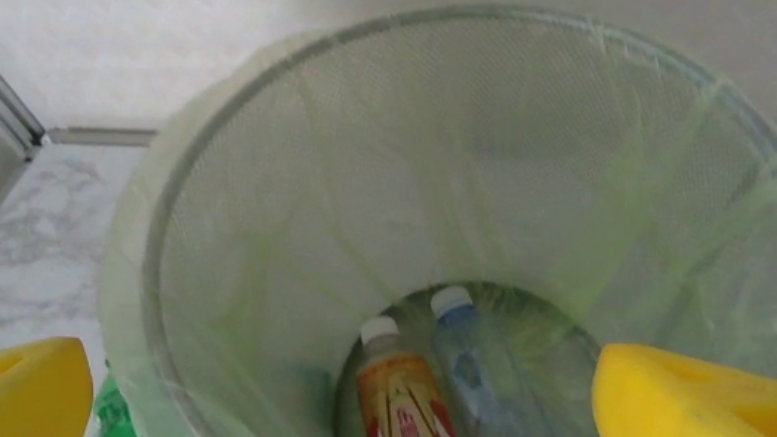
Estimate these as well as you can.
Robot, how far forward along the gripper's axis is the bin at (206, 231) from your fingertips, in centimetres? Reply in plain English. Ignoring sideways offset, the bin at (206, 231) is ahead of the fingertips along the gripper's axis by 17.8 cm.
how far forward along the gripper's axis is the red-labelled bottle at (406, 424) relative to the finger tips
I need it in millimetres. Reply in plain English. The forward offset of the red-labelled bottle at (406, 424) from the gripper's fingertips along the tool axis is 212 mm.
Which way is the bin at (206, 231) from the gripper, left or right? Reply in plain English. The bin at (206, 231) lies to the gripper's left.
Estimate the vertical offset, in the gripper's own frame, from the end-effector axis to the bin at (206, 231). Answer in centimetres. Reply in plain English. The TCP, moving up or down in the gripper frame to center on the bin at (206, 231), needs to go 8.9 cm down.
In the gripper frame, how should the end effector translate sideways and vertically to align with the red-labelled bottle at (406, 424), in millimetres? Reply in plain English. The in-plane displacement from the gripper axis to the red-labelled bottle at (406, 424) amounts to 43 mm to the right and 266 mm down.
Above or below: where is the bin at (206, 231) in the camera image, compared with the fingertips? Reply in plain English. In the camera image, the bin at (206, 231) is above the fingertips.
